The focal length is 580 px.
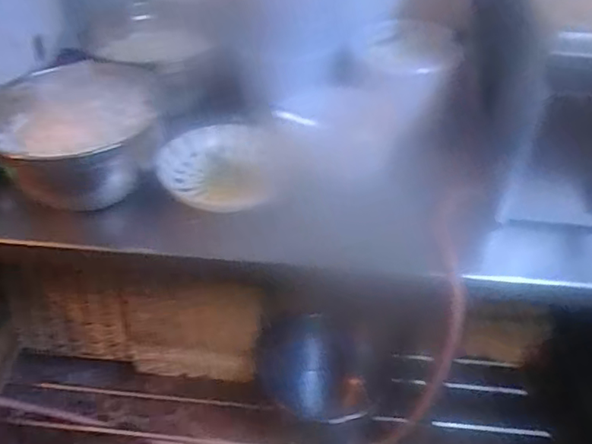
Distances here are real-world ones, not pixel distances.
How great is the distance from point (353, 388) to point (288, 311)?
0.779ft

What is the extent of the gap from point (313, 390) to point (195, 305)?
33.6 centimetres

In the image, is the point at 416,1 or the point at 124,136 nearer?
the point at 124,136

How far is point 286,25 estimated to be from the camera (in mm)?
1229

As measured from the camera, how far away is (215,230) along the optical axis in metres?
0.942

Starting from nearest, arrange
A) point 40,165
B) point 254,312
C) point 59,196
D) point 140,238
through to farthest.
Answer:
point 40,165 < point 59,196 < point 140,238 < point 254,312

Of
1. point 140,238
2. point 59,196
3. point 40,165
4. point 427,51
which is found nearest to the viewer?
point 40,165

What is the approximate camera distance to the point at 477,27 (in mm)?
1070

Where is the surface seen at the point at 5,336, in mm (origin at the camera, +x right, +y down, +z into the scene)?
(-666, 263, 1303)

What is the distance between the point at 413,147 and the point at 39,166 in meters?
0.593

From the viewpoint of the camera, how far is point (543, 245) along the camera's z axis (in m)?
0.889

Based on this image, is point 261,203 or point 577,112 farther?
point 261,203

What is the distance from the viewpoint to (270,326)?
1.236m

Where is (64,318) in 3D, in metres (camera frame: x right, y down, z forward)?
(-0.515, 0.213, 1.266)

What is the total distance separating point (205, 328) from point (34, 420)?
41.9 cm

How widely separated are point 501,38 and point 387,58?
0.675 feet

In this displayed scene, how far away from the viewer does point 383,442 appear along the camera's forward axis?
1154 mm

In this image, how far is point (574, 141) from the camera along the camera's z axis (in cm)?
85.3

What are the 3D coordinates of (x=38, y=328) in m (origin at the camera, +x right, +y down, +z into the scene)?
(-0.583, 0.242, 1.287)

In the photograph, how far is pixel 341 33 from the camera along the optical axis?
4.310 feet

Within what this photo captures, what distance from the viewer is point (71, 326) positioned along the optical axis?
128.4 cm

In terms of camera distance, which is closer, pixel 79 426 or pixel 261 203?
pixel 261 203

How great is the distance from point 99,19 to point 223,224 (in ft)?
1.765
